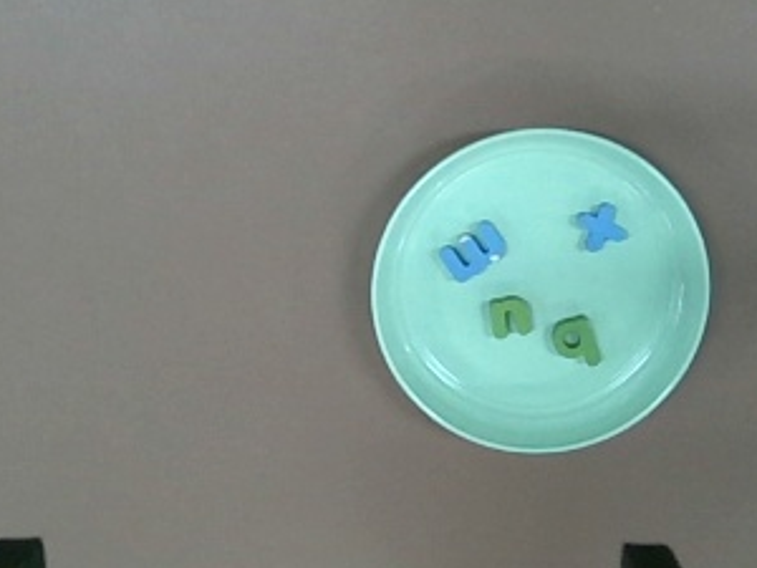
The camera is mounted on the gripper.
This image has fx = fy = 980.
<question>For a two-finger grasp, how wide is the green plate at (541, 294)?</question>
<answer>~7.9 inches</answer>
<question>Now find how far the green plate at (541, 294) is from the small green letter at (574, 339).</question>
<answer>~1.4 inches</answer>
